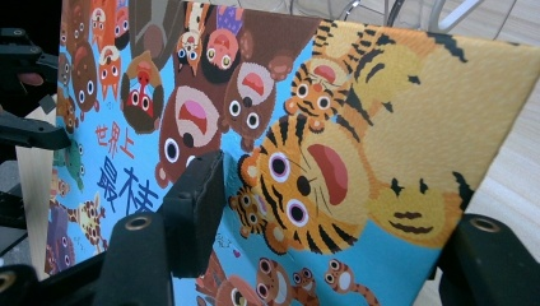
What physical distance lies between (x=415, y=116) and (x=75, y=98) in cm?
21.9

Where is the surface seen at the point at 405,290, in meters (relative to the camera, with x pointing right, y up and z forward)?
(0.034, -0.034, 0.069)

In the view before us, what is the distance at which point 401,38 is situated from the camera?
2.52 inches

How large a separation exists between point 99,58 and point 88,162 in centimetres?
7.3

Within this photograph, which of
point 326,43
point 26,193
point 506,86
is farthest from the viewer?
point 26,193

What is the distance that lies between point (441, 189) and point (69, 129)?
0.240 m

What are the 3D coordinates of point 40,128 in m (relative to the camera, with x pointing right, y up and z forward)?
(-0.158, 0.017, 0.189)

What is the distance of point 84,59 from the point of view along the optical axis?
0.184m

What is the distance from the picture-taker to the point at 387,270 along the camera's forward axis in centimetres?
7.1

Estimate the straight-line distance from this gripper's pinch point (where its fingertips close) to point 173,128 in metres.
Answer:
0.056

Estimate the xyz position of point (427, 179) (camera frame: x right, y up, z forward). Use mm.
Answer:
(37, -6, 64)

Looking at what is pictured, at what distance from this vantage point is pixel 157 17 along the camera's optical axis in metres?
0.125

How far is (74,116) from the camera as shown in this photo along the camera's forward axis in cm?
20.0

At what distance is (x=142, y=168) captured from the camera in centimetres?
15.3

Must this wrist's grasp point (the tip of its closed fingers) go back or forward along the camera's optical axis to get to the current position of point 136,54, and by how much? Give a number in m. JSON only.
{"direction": "forward", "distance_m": 0.037}

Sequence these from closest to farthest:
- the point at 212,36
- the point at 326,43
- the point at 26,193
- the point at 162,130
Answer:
1. the point at 326,43
2. the point at 212,36
3. the point at 162,130
4. the point at 26,193

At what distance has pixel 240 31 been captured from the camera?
0.299ft

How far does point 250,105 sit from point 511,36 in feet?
0.960

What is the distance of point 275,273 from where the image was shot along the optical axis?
3.61 inches

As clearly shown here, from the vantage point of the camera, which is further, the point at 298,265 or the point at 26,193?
the point at 26,193

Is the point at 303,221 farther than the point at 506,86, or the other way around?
the point at 303,221

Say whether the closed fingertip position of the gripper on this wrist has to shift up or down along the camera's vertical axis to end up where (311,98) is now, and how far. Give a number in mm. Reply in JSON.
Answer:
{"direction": "up", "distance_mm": 22}

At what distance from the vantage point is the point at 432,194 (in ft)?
0.208

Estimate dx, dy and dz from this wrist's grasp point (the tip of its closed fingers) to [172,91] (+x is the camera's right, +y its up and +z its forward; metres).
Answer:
(-0.052, 0.034, 0.010)

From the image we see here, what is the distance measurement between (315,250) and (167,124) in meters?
0.088

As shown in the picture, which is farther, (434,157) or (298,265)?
(298,265)

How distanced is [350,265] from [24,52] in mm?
271
